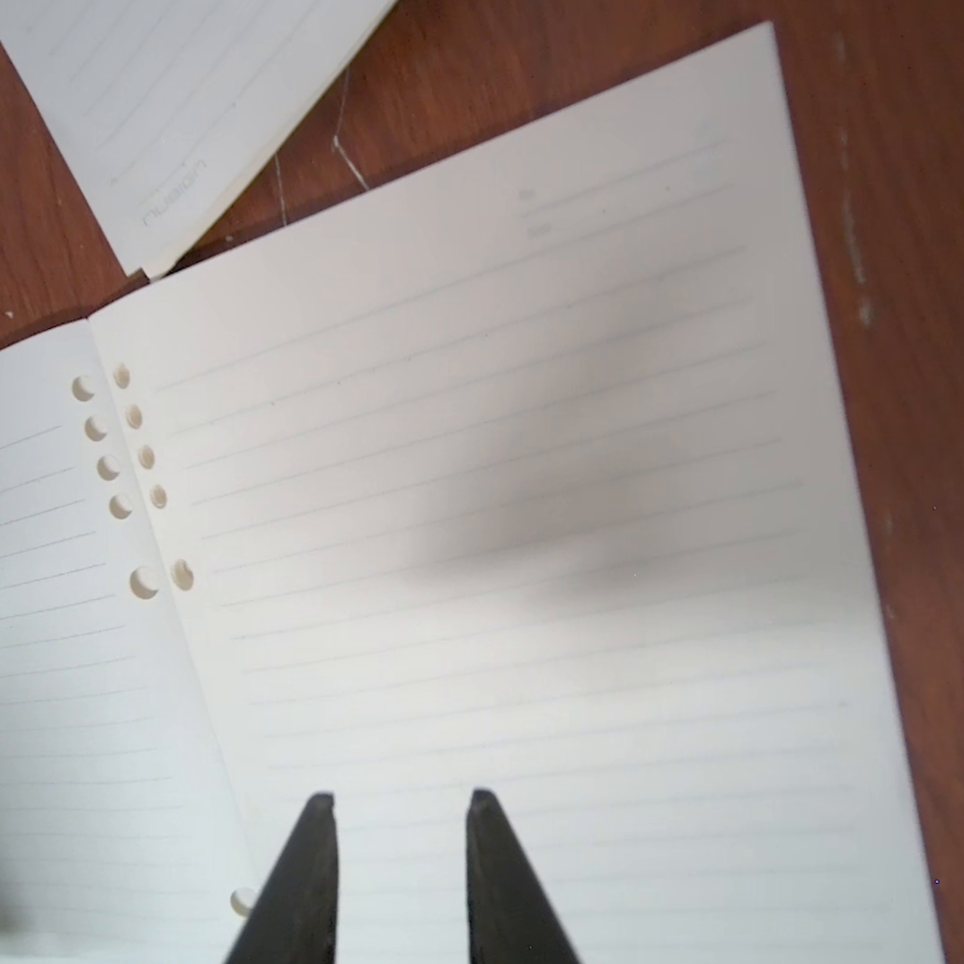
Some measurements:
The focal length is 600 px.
Determine if the end effector, advanced 9.1 centimeters along its pointing direction, would still be short of the notebook at (397,521). -> No
How much does the wrist need to advance for the fingertips to be even with the page at (176,60)? Reply in plain English. -> 9.0 centimeters from the fingertips.
What left-right and up-down translation of the end effector aligns it with the notebook at (397,521), leaving depth alone? Reply in plain English. -> The offset is 0.5 centimeters left and 2.2 centimeters up.
